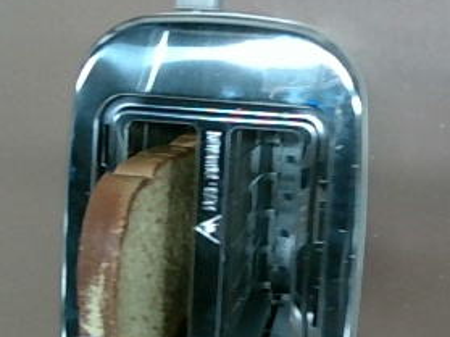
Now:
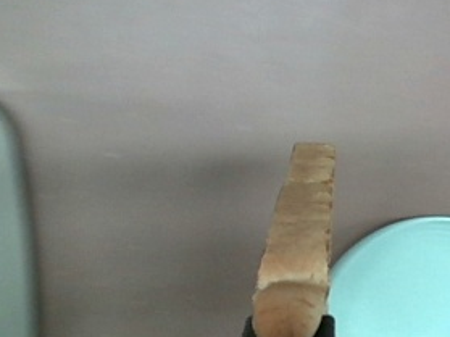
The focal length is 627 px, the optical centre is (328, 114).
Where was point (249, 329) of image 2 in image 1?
on the gripper
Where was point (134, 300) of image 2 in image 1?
[439, 271]
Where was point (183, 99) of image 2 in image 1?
out of view
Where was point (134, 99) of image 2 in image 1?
out of view
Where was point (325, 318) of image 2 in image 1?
on the gripper
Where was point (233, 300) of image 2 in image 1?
out of view
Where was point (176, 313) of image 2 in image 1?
out of view
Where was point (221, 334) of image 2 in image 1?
out of view
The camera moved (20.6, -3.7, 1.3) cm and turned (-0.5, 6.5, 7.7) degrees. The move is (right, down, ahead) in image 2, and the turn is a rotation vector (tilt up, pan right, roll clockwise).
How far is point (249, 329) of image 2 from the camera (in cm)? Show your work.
Match in image 1: it moves with the camera, so can't triangulate
Estimated depth ≈ 15.1 cm
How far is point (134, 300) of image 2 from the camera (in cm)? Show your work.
Match in image 1: (439, 271)
Lens distortion: small
With the camera's turn undone = (439, 271) rotated by (0.5, -6.5, -7.7) degrees = (386, 252)
Shift in x = 386 - 134 = 252 px
Pixels from centre = 386 - 328 = 58 px
Depth = (focal length * move right - pixels from centre * move ahead) / shift = (627 * 20.6 - 58 * 1.3) / 252 = (12916.2 - 75.4) / 252 = 12840.8 / 252 = 51.0 cm
